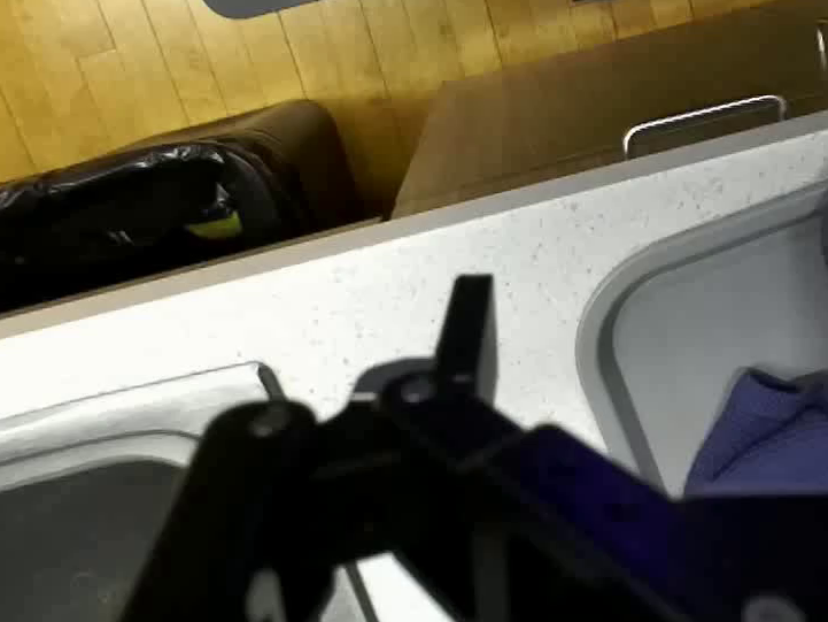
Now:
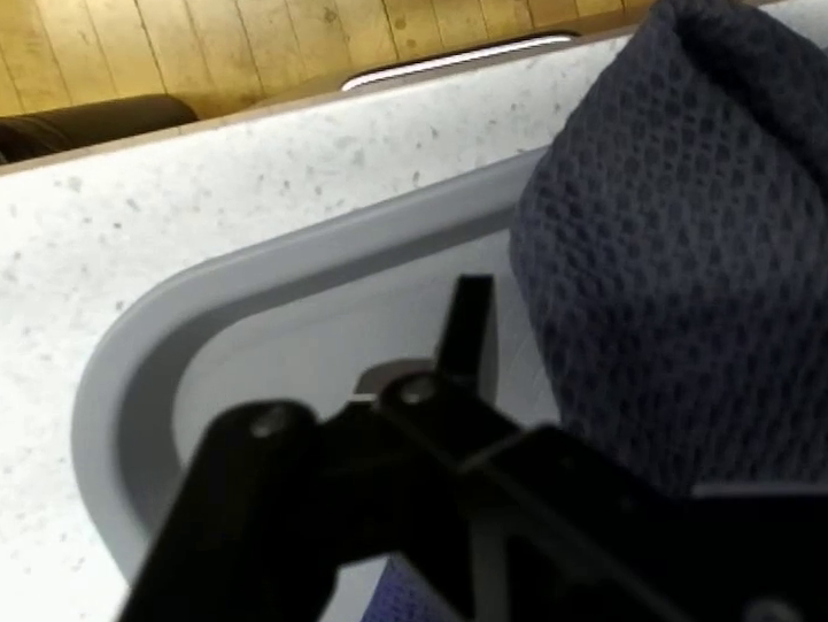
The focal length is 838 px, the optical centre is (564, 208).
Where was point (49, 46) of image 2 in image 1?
[208, 61]
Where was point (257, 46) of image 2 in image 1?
[383, 56]
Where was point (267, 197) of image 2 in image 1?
[671, 210]
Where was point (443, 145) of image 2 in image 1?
[765, 180]
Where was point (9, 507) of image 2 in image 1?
[518, 382]
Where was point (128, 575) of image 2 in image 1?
[596, 413]
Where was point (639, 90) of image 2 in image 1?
out of view
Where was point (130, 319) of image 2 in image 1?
[615, 276]
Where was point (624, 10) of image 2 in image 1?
[693, 17]
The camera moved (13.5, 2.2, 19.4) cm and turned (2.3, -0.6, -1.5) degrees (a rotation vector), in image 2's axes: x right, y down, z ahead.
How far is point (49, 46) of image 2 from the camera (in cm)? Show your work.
Match in image 1: (208, 61)
Lens distortion: small
Without the rotation = (208, 61) rotated by (-2.3, 0.6, 1.5) degrees = (224, 87)
Shift in x = 224 - 49 = 175 px
Pixels from centre = 224 - 564 = -340 px
Depth = (focal length * move right - pixels from centre * move ahead) / shift = (838 * 13.5 - (-340) * 19.4) / 175 = (11313 - (-6596)) / 175 = 17909 / 175 = 102.3 cm
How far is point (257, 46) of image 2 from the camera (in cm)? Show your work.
Match in image 1: (383, 56)
Lens distortion: small
Without the rotation = (383, 56) rotated by (-2.3, 0.6, 1.5) degrees = (397, 86)
Shift in x = 397 - 257 = 140 px
Pixels from centre = 397 - 564 = -167 px
Depth = (focal length * move right - pixels from centre * move ahead) / shift = (838 * 13.5 - (-167) * 19.4) / 140 = (11313 - (-3239.8)) / 140 = 14552.8 / 140 = 103.9 cm
